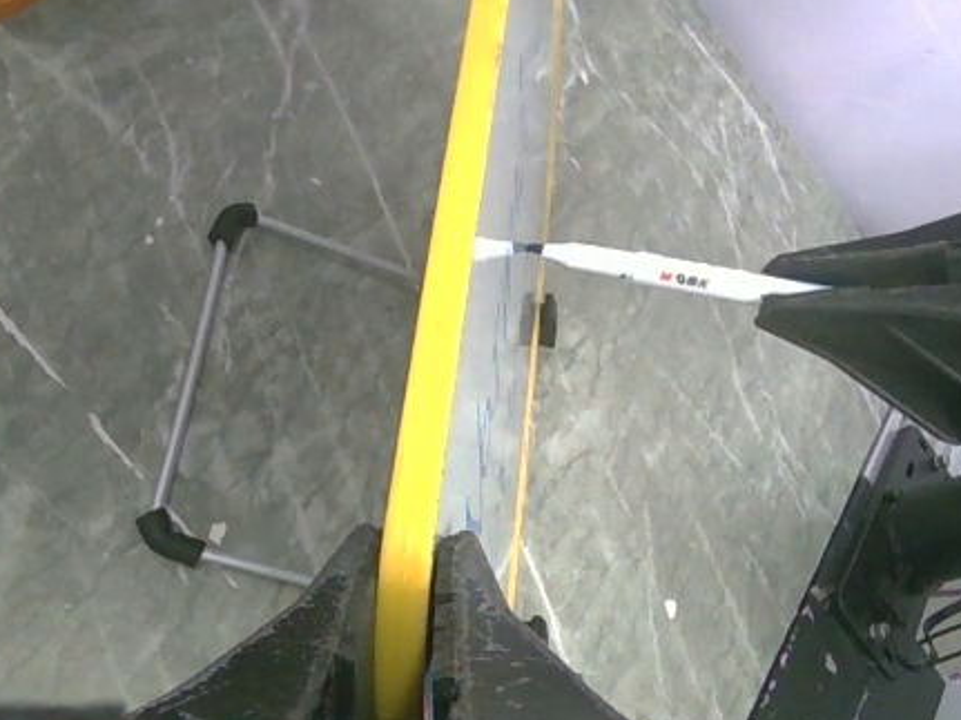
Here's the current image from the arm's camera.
1. For this image, determine the depth of the white marker at (683, 281). Roughly is fine. Spell it out.
thirty centimetres
2. Align with the white marker at (683, 281): left or right?
right
